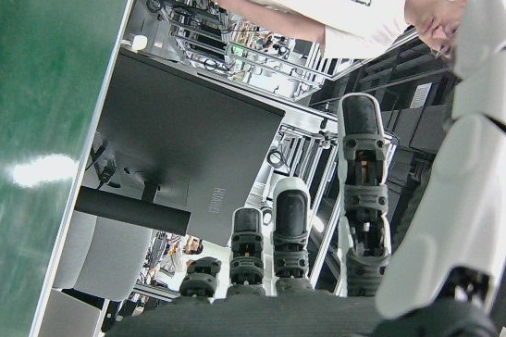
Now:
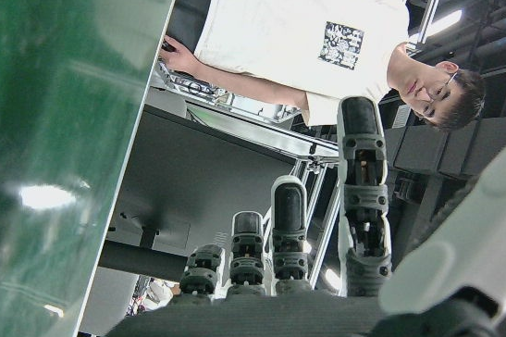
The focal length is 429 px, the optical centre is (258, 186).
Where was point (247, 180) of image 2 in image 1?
[242, 135]
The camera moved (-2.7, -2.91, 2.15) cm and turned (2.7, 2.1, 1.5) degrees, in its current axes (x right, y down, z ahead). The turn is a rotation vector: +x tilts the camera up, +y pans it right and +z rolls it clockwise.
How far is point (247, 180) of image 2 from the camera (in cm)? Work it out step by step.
Same point in image 1: (242, 135)
Lens distortion: small
With the camera's turn undone = (242, 135) rotated by (-2.7, -2.1, -1.5) degrees = (225, 156)
Parallax in y = 156 - 180 = -24 px
Pixels from centre = 156 - 186 = -30 px
Depth = (focal length * move down - pixels from centre * move ahead) / parallax = (429 * (-2.91) - (-30) * 2.15) / (-24) = (-1248.39 - (-64.5)) / (-24) = -1183.89 / (-24) = 49.3 cm
